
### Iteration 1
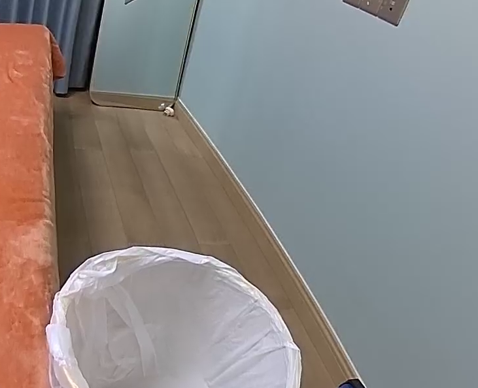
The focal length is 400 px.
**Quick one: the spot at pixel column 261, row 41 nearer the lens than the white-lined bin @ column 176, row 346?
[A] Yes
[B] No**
B

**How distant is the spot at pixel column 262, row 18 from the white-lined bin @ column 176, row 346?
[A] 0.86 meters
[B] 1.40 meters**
B

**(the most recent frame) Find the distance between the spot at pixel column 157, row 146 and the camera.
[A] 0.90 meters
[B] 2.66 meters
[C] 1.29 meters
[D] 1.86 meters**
D


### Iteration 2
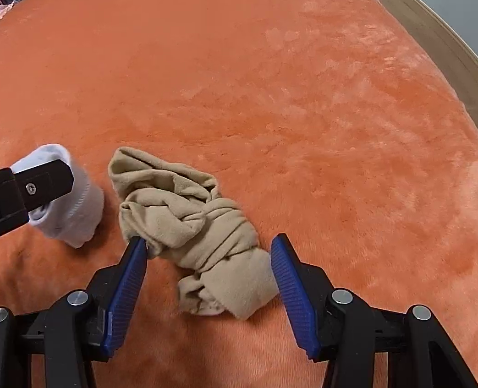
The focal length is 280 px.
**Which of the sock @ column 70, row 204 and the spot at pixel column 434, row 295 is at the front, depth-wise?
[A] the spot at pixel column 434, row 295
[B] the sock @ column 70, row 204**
A

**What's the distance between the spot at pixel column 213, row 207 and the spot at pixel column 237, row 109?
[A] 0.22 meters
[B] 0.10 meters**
B


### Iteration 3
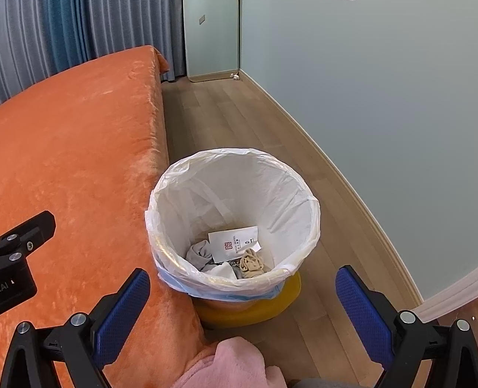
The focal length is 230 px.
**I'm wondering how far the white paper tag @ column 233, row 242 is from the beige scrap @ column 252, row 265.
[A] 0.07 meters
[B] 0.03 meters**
A

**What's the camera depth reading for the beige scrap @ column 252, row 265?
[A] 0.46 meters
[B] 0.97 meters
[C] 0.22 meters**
A

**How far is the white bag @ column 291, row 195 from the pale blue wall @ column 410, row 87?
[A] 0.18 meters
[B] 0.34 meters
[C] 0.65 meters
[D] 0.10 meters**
C

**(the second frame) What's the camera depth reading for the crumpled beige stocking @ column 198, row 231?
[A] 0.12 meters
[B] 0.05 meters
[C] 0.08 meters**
A

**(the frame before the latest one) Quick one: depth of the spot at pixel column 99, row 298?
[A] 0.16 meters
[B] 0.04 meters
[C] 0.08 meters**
C

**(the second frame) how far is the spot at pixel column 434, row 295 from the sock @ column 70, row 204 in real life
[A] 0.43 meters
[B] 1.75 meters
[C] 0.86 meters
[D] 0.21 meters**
D

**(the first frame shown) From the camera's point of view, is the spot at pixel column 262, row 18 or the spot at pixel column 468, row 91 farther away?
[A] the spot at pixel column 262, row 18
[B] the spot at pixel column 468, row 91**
A

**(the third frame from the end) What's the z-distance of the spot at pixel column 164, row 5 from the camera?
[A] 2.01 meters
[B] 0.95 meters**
A

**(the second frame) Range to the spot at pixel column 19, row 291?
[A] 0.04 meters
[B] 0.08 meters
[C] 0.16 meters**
C

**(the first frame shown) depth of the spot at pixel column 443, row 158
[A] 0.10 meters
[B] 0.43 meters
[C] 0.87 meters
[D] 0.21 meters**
C

